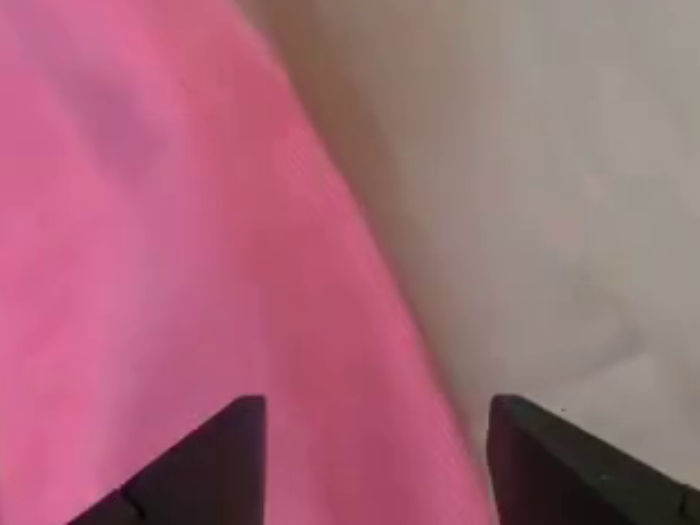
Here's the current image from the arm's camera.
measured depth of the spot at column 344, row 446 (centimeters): 16
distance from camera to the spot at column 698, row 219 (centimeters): 15
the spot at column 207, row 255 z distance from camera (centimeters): 18
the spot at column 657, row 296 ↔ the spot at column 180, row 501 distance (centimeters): 12
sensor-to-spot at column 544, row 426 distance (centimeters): 9
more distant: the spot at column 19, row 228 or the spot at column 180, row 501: spot at column 19, row 228
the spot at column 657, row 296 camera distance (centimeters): 15
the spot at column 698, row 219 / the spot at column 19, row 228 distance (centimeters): 18
